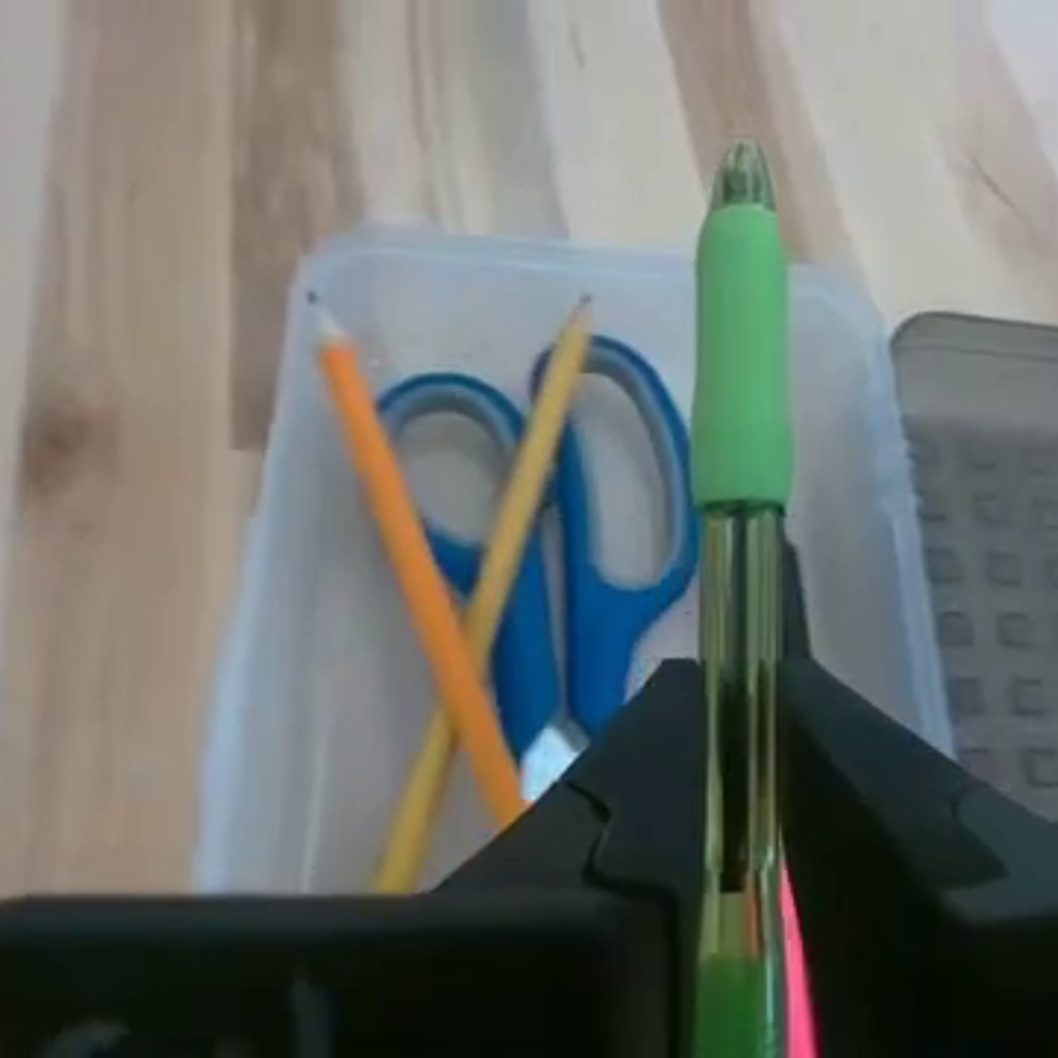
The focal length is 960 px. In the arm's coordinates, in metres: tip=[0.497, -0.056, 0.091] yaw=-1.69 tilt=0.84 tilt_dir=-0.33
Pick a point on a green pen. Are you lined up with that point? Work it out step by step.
Green pen: at (742, 295)
Going straight down, the gripper lands at: (736, 699)
Gap right in the image ~ -0.006 m
Gap up in the image ~ 0.038 m
Image right, in the arm's axes = (cos(yaw), sin(yaw)) = (cos(-1.69), sin(-1.69)) = (-0.119, -0.993)
Image up, in the arm's axes = (-sin(yaw), cos(yaw)) = (0.993, -0.119)
Move = gap right * image right + gap up * image up = -0.006 * (-0.119, -0.993) + 0.038 * (0.993, -0.119) = (0.038, 0.001) m
New position = tip + move = (0.497, -0.056) + (0.038, 0.001) = (0.535, -0.055) m
Distance to move = sqrt(0.038**2 + 0.001**2) = 0.038 m
Lined up (within 0.02 m)? 0.038 >= 0.02, so no
